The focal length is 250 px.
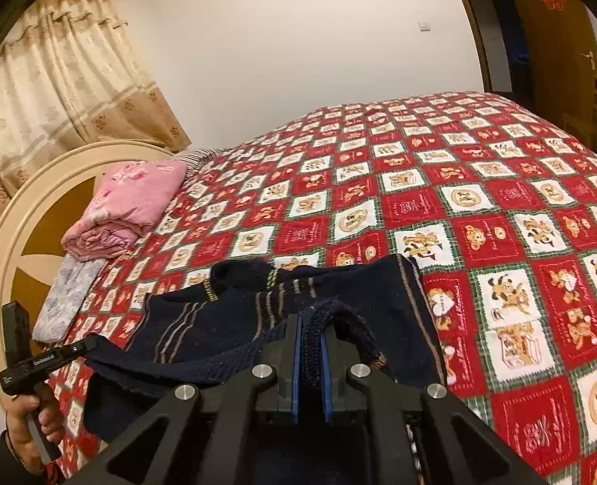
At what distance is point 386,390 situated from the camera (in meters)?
0.065

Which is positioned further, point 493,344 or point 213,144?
point 213,144

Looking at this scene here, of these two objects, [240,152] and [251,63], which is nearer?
[240,152]

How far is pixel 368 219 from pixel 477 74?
86.75 inches

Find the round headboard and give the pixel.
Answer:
(31, 204)

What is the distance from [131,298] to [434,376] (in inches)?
25.02

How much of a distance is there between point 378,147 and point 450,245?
40.9cm

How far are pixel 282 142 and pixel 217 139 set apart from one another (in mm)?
1218

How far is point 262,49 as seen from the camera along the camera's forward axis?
1471mm

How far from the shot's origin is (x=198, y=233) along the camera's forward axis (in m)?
0.597

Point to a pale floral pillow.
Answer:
(68, 294)

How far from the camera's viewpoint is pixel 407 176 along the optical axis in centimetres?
44.5

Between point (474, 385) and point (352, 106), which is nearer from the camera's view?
point (474, 385)

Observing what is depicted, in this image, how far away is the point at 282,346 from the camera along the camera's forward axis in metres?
0.093

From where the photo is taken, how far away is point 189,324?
0.329m

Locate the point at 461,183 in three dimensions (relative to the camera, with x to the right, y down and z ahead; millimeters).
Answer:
(289, -110, 368)

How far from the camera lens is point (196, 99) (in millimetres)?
1691

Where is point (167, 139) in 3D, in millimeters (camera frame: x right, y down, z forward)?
(-931, -738, 1490)

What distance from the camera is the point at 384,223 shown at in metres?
0.371
